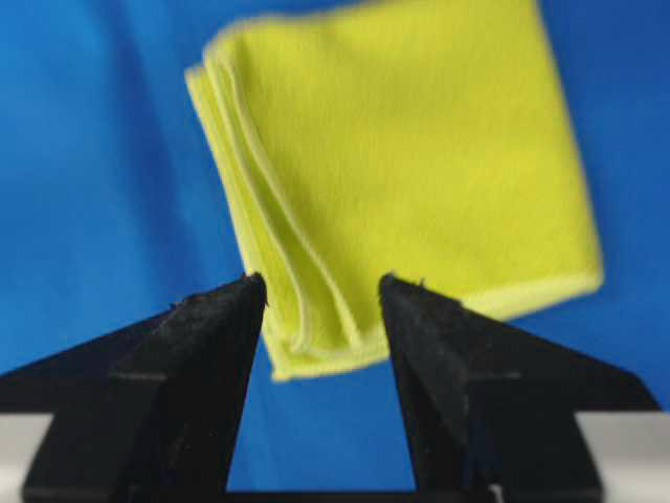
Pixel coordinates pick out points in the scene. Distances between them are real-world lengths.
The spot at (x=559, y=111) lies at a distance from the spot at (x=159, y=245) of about 0.186 meters.
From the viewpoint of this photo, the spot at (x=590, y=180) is 0.309 meters away.
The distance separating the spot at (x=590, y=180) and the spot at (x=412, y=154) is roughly 0.085 meters.
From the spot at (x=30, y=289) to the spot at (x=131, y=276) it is 0.046 meters.
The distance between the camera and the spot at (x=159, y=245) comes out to 0.312 meters.
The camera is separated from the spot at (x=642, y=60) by 0.314 meters.
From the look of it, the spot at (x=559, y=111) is 0.290 meters from the camera.
